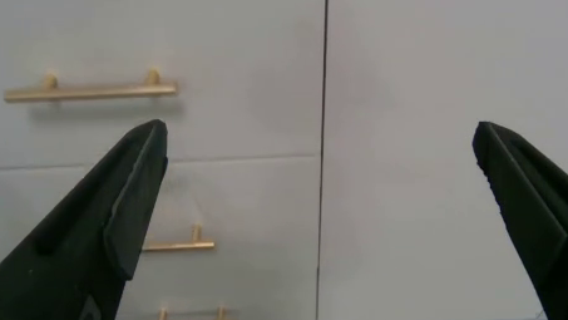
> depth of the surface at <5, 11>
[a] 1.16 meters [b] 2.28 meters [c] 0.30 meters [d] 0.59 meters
[c]
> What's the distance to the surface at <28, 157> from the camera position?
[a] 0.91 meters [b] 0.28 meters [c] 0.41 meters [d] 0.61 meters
[c]
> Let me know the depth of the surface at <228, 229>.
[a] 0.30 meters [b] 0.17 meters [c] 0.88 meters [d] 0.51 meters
[d]
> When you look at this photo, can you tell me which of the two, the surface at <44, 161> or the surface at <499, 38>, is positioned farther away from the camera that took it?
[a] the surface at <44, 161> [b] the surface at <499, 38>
[a]
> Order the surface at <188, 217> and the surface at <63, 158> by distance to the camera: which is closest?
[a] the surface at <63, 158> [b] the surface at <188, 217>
[a]
